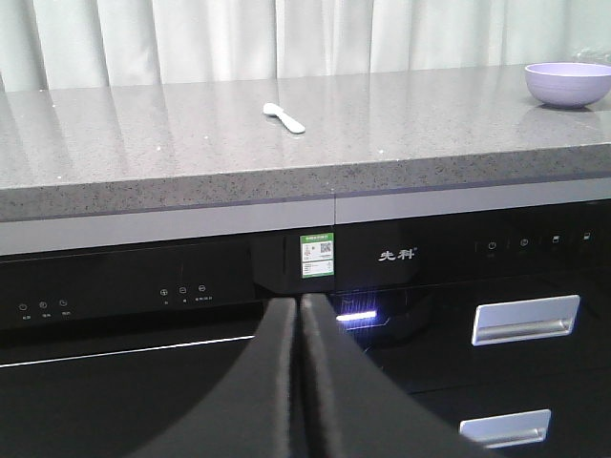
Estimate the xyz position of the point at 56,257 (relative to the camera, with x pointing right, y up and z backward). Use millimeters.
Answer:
(-287, -58, -577)

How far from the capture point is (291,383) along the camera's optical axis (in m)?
0.087

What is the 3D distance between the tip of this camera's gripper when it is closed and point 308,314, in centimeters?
1.7

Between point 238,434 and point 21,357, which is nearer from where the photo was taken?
point 238,434

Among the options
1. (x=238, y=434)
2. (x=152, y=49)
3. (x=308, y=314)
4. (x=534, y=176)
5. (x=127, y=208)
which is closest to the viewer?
(x=238, y=434)

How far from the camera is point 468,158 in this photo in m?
0.579

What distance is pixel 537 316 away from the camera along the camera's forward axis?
28.30 inches

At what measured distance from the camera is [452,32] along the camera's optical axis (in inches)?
44.97

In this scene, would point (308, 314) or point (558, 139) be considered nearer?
point (308, 314)

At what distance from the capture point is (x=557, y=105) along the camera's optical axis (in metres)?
0.758

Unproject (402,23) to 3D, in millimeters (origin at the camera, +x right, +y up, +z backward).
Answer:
(251, 432, -1104)

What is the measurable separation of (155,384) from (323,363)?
2.148 ft

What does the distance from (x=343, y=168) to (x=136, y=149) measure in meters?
0.288

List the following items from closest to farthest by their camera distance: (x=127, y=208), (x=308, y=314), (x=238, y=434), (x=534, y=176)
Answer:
(x=238, y=434) → (x=308, y=314) → (x=127, y=208) → (x=534, y=176)

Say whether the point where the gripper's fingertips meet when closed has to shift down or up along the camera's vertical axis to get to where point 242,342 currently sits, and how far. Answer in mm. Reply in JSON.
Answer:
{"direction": "down", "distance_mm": 150}

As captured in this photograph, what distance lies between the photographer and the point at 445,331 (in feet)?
2.328

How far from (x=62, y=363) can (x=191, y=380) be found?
6.71 inches

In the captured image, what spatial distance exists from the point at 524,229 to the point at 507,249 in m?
0.035

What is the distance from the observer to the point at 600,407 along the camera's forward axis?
82.6 cm

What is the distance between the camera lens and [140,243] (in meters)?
0.587

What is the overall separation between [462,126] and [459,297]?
24.7 cm

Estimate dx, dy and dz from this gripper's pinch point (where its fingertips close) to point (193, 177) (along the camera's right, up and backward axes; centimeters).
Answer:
(-11.8, 6.7, -43.0)

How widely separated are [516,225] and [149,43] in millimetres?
857

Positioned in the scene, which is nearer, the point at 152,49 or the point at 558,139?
the point at 558,139

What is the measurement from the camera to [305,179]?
0.567m

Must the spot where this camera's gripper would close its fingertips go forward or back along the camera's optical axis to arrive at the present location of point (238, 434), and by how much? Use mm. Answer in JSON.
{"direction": "back", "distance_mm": 57}

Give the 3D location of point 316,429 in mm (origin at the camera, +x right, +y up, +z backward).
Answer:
(4, -39, -83)
